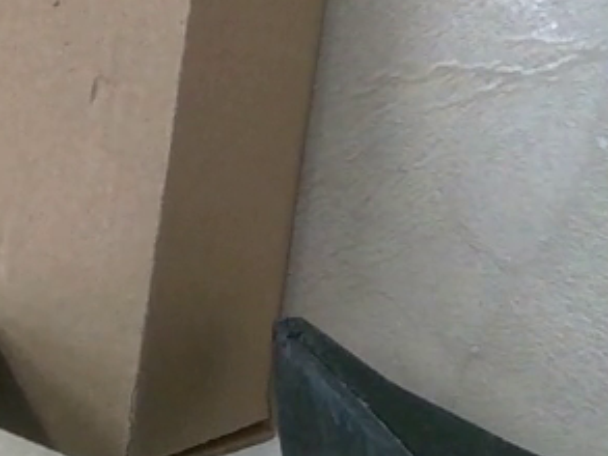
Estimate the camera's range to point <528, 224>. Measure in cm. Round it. Its depth is about 16 centimeters.
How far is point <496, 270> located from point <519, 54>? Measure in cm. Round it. Approximately 4 centimeters.
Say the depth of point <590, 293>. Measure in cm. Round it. 16 centimeters, roughly.
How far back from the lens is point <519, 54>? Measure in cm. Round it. That's 16 centimeters.
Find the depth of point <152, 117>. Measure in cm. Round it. About 13 centimeters.
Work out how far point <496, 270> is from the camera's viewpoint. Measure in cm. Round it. 16 centimeters, roughly.
